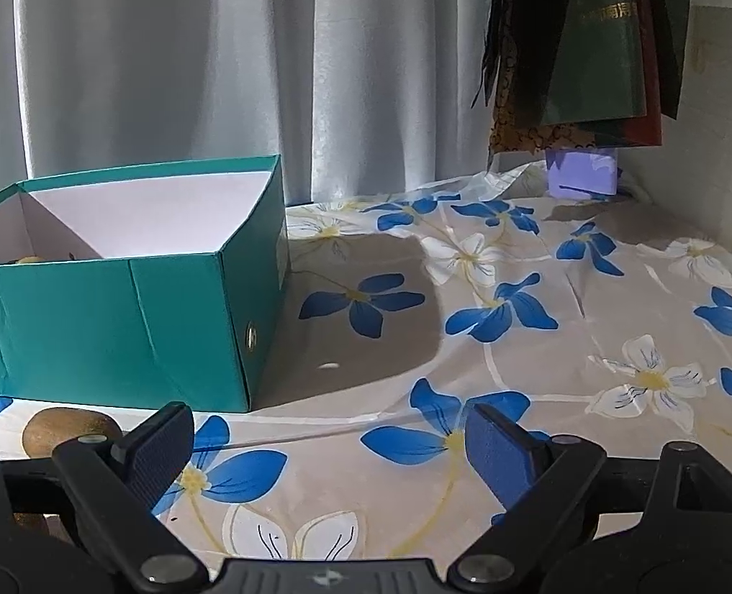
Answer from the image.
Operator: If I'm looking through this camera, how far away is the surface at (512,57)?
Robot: The camera is 40.5 centimetres from the surface at (512,57).
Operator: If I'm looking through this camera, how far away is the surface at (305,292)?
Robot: The camera is 45.9 centimetres from the surface at (305,292).
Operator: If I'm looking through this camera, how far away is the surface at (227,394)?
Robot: The camera is 32.0 centimetres from the surface at (227,394).
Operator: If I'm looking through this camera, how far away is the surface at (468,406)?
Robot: The camera is 32.5 centimetres from the surface at (468,406).
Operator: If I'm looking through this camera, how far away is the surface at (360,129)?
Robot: The camera is 61.1 centimetres from the surface at (360,129).
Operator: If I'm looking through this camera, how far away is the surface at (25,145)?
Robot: The camera is 50.3 centimetres from the surface at (25,145).
